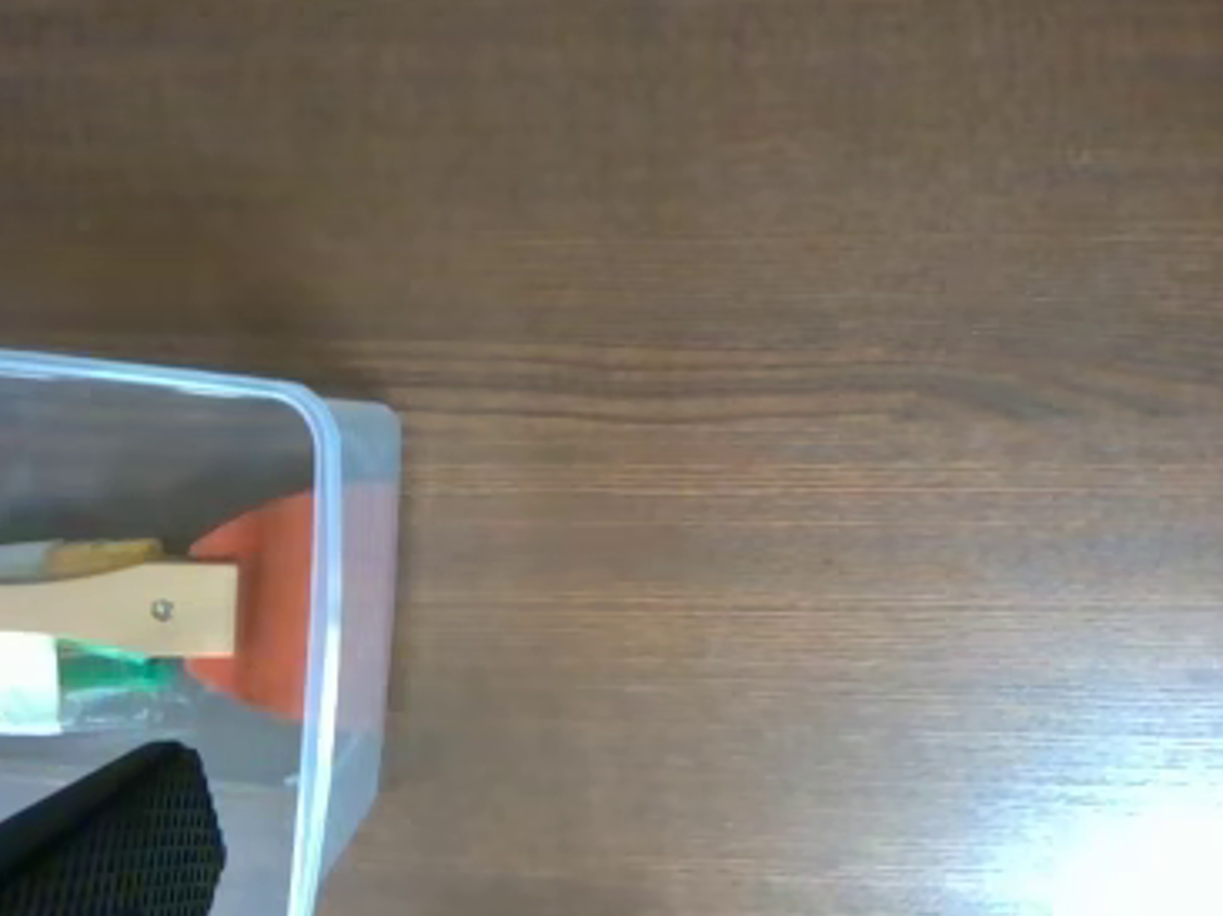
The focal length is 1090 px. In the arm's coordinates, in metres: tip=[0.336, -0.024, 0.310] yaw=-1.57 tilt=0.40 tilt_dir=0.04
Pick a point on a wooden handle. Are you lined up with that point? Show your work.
Wooden handle: at (148, 606)
Spot straight below the gripper: (739, 468)
Offset right in the image ≈ -0.211 m
Offset up in the image ≈ -0.049 m
Image right, in the arm's axes = (cos(yaw), sin(yaw)) = (cos(-1.57), sin(-1.57)) = (0.001, -1.000)
Image up, in the arm's axes = (-sin(yaw), cos(yaw)) = (1.000, 0.001)
Move = offset right × image right + offset up × image up = -0.211 × (0.001, -1.000) + (-0.049) × (1.000, 0.001) = (-0.049, 0.211) m
Goal = tip + move = (0.336, -0.024) + (-0.049, 0.211) = (0.287, 0.187) m
Length of the move = √((-0.049)² + 0.211²) = 0.217 m
Lined up (within 0.02 m)? 0.217 ≥ 0.02, so no
